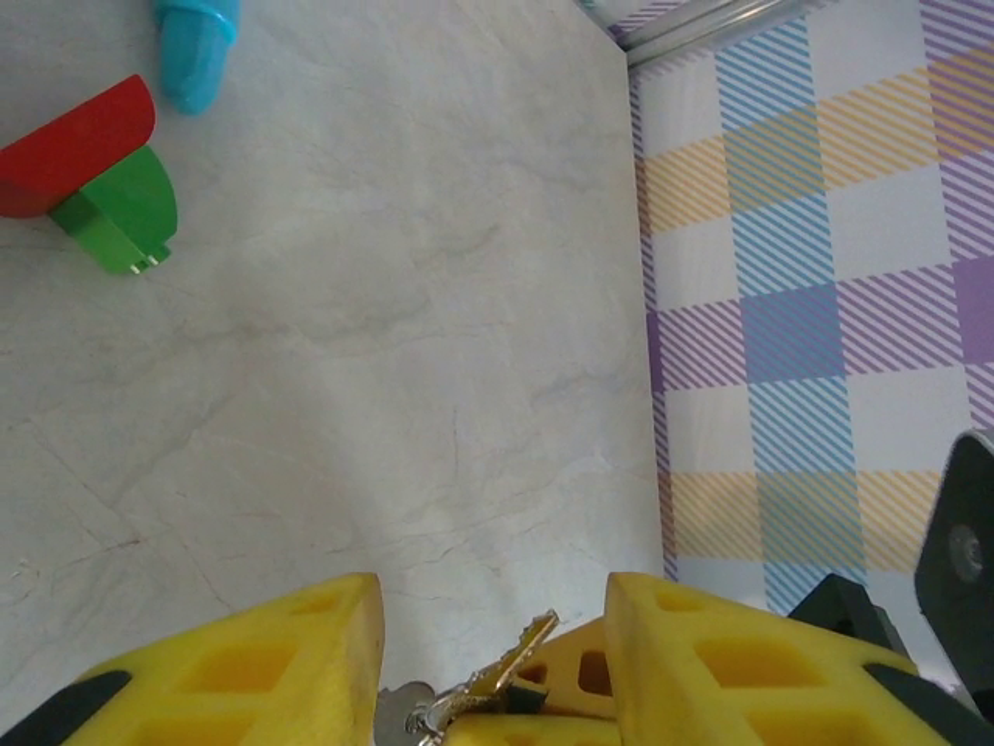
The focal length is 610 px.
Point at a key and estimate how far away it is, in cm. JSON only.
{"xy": [500, 672], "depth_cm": 12.3}
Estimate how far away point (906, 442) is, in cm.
53.0
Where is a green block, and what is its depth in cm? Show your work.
Location: (121, 209)
Edge pixels: (87, 250), (171, 187)
Apparent size = sqrt((171 - 87)^2 + (250 - 187)^2) = 105 px
Actual size ≈ 3.9 cm
Depth = focal length * actual size / apparent size = 610 * 3.9 / 105 = 22.7 cm
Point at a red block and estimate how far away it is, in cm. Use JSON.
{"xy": [75, 148], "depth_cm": 19.8}
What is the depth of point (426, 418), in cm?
35.9
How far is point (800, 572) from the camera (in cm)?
57.8
